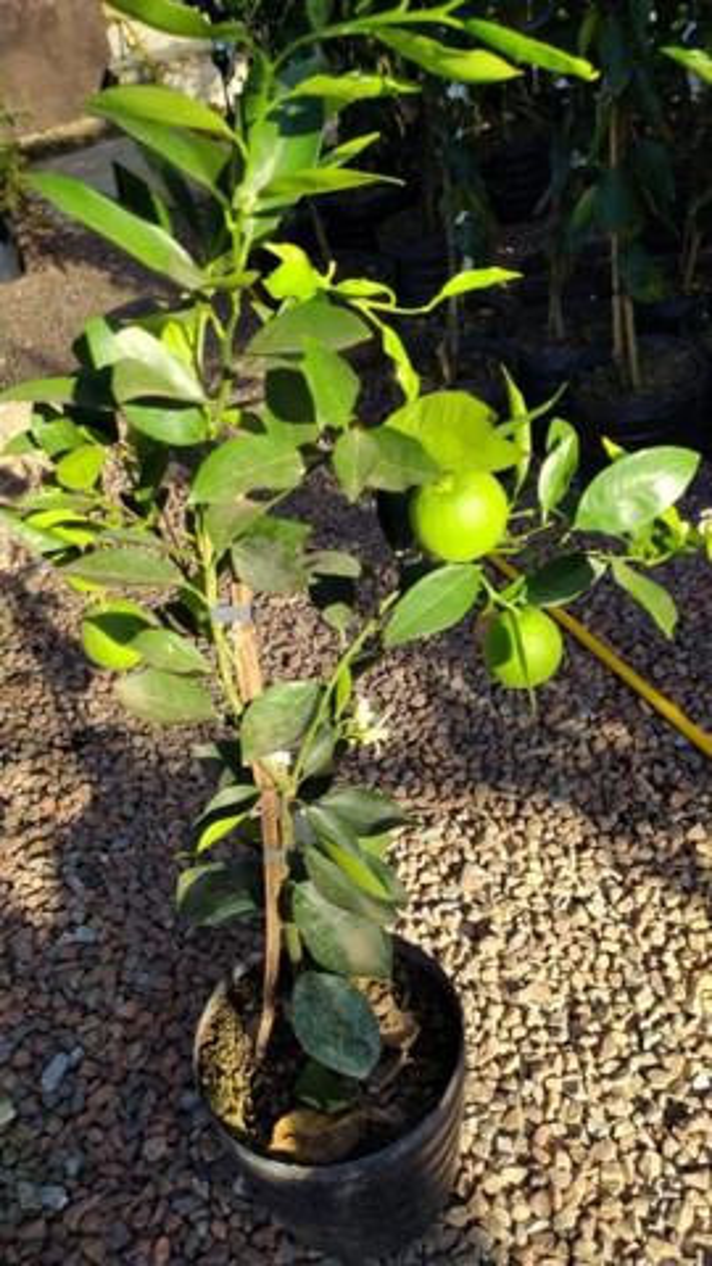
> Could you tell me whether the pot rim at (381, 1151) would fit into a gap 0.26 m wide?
yes
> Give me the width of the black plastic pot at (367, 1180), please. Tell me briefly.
It's about 0.20 m across.
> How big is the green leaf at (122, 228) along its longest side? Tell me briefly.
I'd put the green leaf at (122, 228) at 0.11 m.
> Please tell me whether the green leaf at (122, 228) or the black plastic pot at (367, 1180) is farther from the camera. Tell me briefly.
The black plastic pot, by depth.
